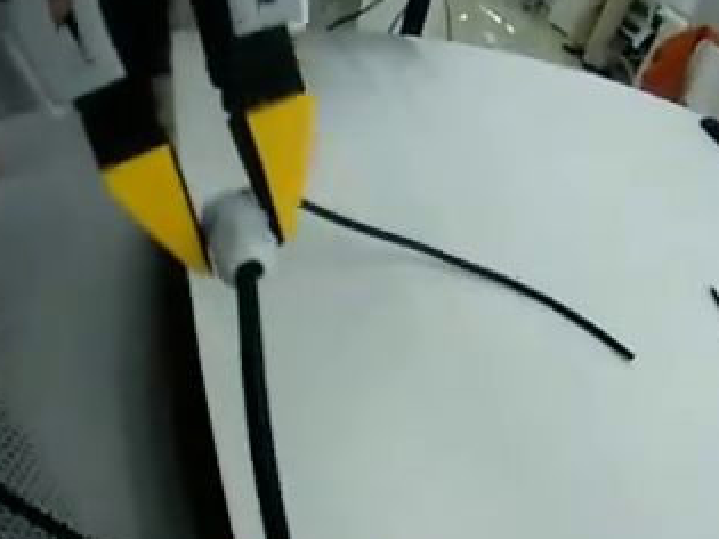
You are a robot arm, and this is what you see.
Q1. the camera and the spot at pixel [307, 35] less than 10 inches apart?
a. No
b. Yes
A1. a. No

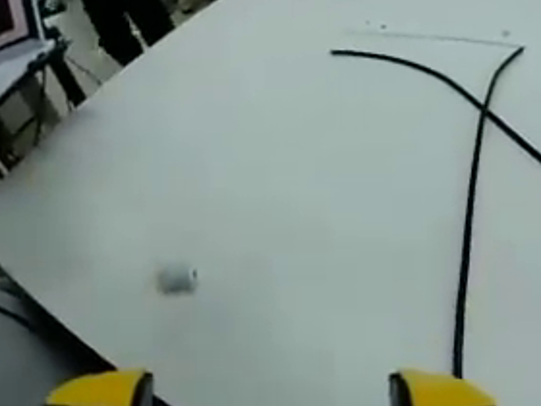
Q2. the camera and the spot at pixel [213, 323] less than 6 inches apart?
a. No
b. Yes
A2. a. No

